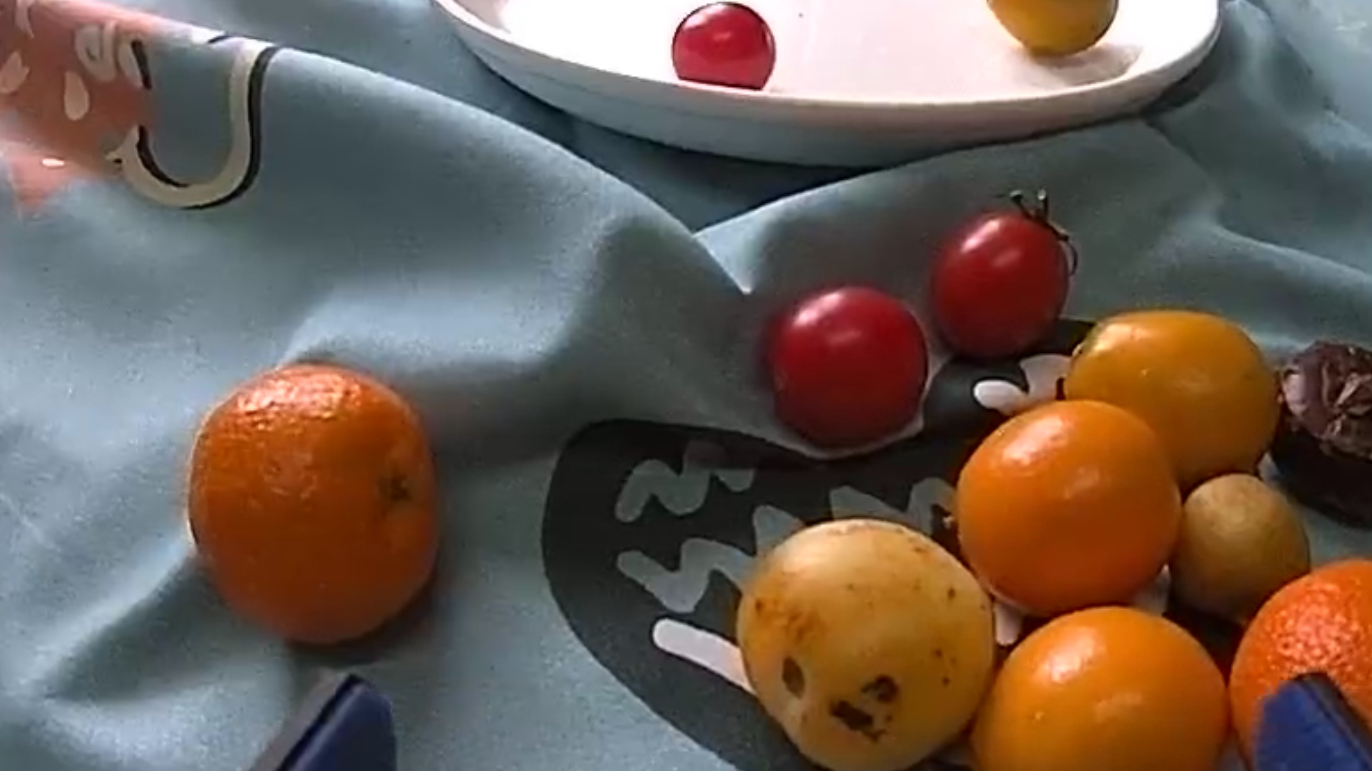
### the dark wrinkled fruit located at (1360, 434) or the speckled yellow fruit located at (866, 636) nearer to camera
The speckled yellow fruit.

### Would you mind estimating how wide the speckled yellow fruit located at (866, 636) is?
3.6 centimeters.

